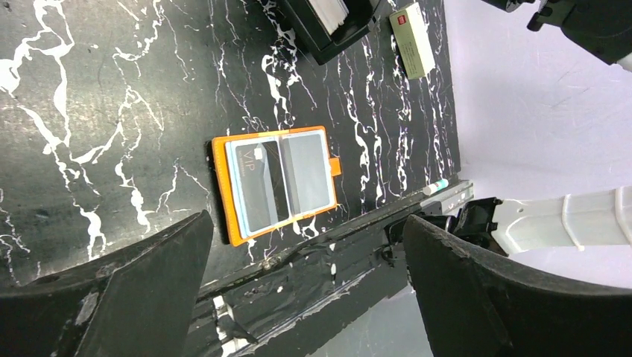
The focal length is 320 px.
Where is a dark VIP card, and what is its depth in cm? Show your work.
Pixel: (257, 155)
Edge pixels: (256, 144), (268, 226)
Size in pixels = √((268 - 256)² + (226 - 144)²) = 83 px
Physical size ≈ 8.5 cm
Distance from the camera = focal length × physical size / size in pixels = 320 × 8.5 / 83 = 32.8 cm
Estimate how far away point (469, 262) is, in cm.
8.8
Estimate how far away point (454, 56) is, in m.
0.74
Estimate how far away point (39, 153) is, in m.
0.21
